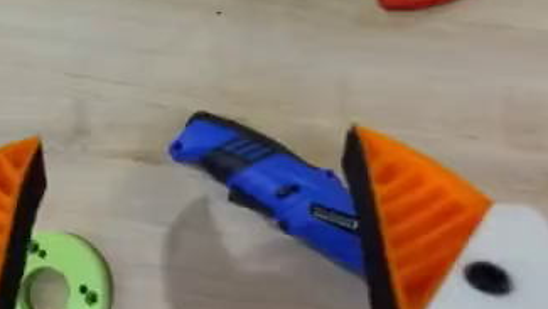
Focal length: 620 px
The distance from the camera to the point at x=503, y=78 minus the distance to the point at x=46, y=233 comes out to 7 cm.
